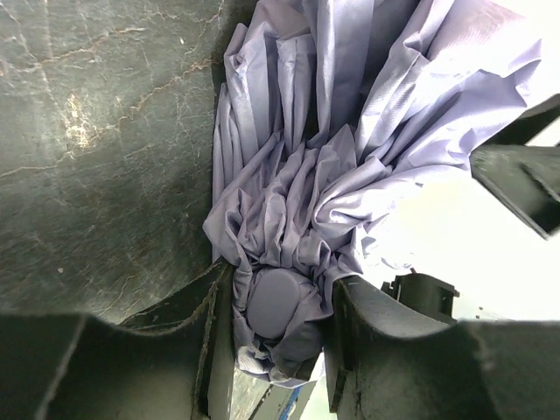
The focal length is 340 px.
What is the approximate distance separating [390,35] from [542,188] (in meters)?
0.17

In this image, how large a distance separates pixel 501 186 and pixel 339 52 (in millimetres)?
166

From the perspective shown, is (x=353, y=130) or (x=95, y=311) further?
(x=353, y=130)

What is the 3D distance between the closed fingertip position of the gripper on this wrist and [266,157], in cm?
4.5

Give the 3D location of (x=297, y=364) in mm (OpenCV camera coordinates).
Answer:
(4, 55, 122)

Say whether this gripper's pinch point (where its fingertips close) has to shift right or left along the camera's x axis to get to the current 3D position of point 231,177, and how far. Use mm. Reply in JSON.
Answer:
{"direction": "left", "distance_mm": 23}

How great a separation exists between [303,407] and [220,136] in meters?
0.36

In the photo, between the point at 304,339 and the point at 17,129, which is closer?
the point at 17,129

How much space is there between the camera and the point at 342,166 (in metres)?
0.14

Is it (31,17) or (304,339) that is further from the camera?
(304,339)

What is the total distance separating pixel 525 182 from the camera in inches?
8.97

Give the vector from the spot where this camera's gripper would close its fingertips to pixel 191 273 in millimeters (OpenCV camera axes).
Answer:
(-42, 10, 12)

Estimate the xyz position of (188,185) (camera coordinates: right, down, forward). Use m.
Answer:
(-0.042, -0.011, 0.149)

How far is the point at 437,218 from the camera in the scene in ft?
2.48

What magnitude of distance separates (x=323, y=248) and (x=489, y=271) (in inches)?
30.15

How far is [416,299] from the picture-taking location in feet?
1.56

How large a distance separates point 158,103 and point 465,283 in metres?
0.82

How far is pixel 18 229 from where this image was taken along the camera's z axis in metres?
0.09

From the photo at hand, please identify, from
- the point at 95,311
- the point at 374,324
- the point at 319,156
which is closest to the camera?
the point at 374,324

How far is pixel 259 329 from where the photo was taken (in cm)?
12.0

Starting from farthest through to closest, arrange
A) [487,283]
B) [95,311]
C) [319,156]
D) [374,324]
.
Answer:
1. [487,283]
2. [319,156]
3. [95,311]
4. [374,324]

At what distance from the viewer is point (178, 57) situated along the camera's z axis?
0.429 ft

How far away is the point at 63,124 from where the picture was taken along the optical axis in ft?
0.31

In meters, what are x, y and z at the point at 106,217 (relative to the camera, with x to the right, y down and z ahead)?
(-0.059, 0.002, 0.112)

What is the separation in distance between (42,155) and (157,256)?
0.06 metres

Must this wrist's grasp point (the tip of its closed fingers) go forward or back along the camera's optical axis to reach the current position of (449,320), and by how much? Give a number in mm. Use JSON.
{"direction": "forward", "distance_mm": 315}

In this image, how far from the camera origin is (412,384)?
50 mm
